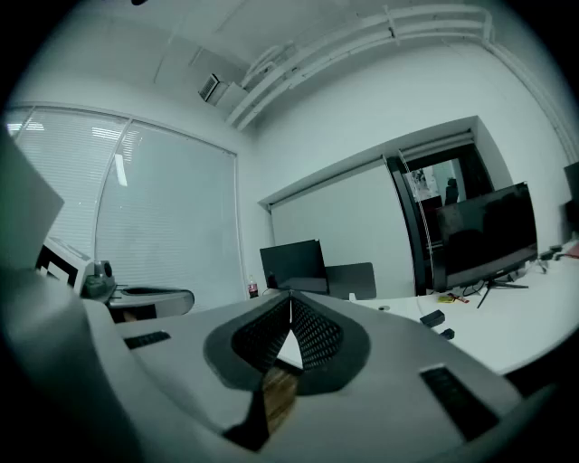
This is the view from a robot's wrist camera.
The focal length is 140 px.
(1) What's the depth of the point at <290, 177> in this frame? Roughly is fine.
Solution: roughly 130 cm
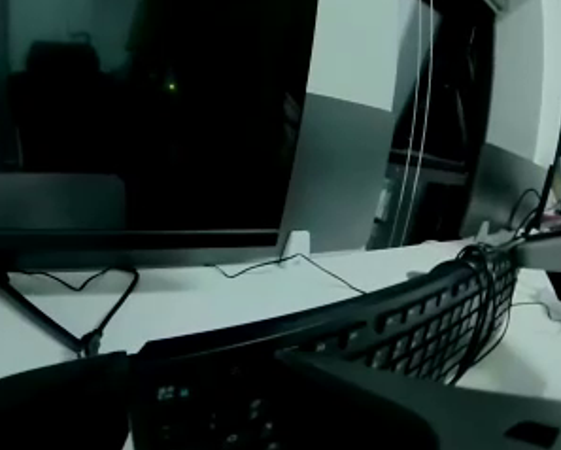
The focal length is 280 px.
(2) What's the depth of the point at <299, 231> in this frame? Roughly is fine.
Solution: roughly 44 cm
